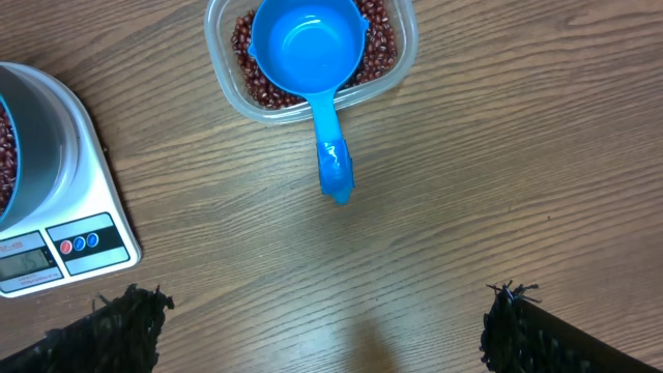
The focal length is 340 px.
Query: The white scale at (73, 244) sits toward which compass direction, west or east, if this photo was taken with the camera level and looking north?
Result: west
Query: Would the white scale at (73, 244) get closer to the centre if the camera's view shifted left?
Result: yes
